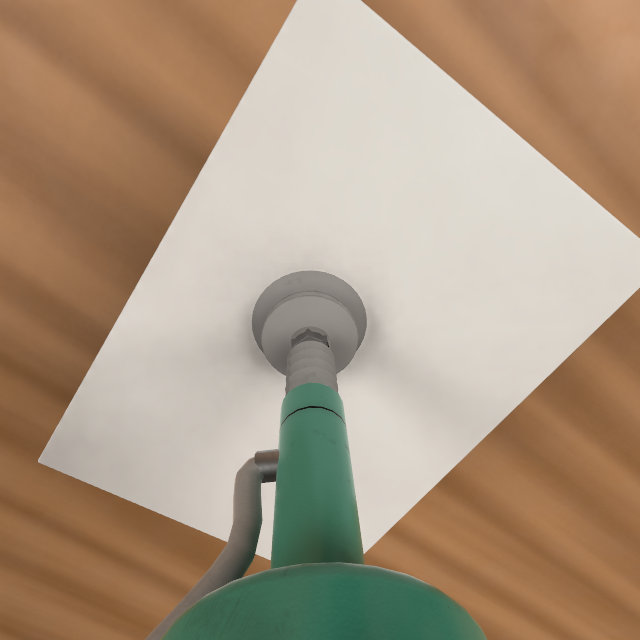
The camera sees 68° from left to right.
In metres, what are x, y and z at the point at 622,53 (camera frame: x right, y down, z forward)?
(0.160, -0.141, 0.252)

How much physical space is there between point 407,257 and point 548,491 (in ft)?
1.023

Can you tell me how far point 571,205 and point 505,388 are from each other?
78 millimetres

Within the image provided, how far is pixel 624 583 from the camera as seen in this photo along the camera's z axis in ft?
1.459

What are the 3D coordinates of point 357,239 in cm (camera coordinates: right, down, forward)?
(1.3, -2.9, 17.1)

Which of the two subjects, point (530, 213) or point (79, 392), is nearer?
point (530, 213)

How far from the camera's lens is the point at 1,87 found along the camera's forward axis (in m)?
0.250

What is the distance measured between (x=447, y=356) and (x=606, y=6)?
0.204 m

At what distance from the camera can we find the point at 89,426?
7.99 inches

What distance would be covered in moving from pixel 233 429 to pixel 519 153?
0.154 m

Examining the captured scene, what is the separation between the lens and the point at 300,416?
11.9 cm

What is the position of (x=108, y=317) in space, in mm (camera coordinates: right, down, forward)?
(-138, -2, 310)

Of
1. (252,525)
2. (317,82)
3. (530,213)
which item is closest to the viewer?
(252,525)

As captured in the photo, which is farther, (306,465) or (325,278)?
(325,278)

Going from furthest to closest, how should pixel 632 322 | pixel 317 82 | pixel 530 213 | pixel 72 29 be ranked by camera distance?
pixel 632 322
pixel 72 29
pixel 530 213
pixel 317 82

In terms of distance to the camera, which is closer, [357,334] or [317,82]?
[317,82]

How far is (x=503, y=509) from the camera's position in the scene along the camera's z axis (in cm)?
39.7

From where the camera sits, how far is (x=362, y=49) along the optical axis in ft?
0.475

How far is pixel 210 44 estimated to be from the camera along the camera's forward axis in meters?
0.244

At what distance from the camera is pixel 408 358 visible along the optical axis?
194 mm

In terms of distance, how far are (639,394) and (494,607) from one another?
9.96 inches

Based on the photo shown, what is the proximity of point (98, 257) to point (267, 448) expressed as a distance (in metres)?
0.168

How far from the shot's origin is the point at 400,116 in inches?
6.04
